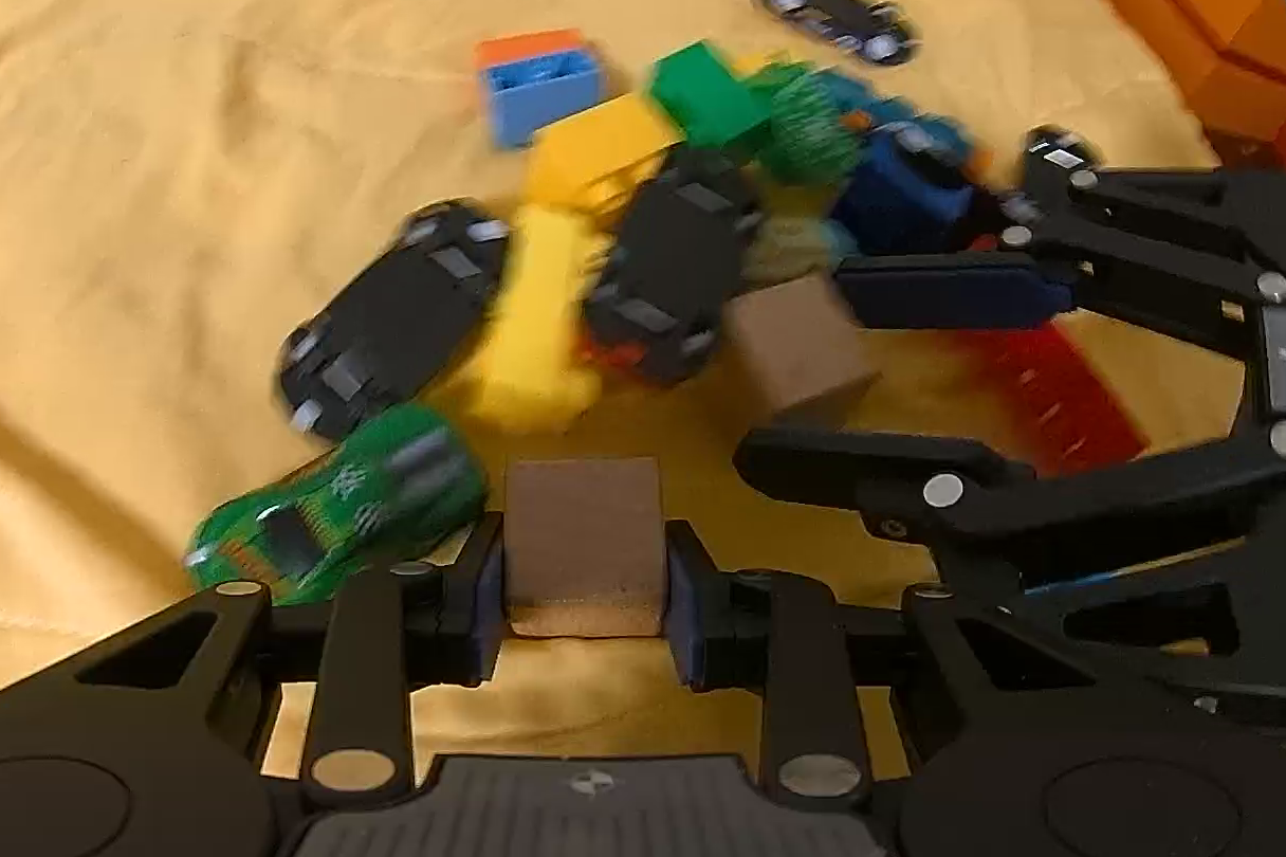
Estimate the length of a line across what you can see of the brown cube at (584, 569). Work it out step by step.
True size ≈ 3.3 cm
Opposite edges: (583, 458), (586, 638)
Size in pixels = √((586 - 583)² + (638 - 458)²) = 180 px
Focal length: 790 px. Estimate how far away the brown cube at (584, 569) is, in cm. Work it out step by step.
Depth = focal length × true size / size in pixels = 790 × 3.3 / 180 = 14.5 cm
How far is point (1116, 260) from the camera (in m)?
0.134
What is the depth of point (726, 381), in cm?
17.4
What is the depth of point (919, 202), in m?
0.195
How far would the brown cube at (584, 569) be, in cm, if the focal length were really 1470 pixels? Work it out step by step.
Depth = focal length × true size / size in pixels = 1470 × 3.3 / 180 = 26.9 cm
